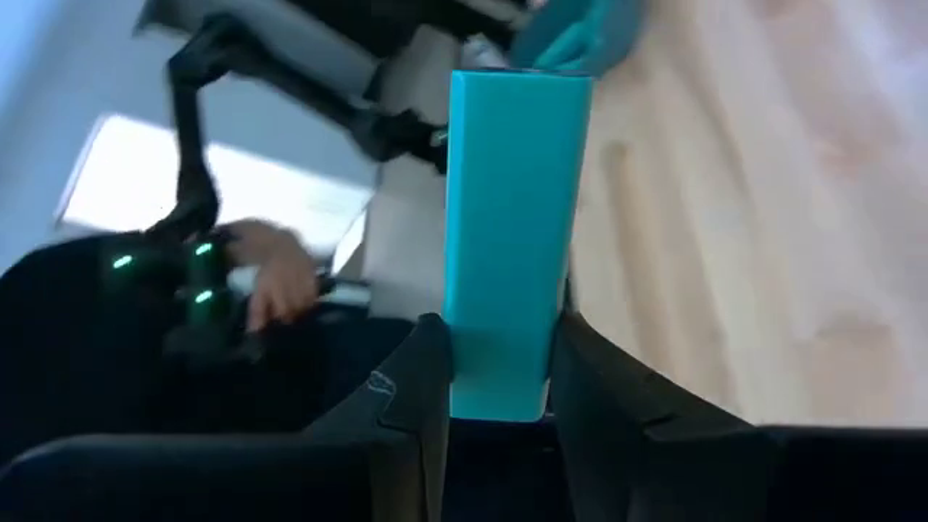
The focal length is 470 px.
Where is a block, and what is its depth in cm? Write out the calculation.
Location: (511, 231)
Endpoints: (444, 242), (568, 248)
Size in the image = sqrt((568 - 444)^2 + (248 - 242)^2) = 124 px
True size ≈ 2.4 cm
Depth = focal length * true size / size in the image = 470 * 2.4 / 124 = 9.1 cm
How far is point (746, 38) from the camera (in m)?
0.37
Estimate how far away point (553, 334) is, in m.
0.10
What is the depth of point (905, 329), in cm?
24.5
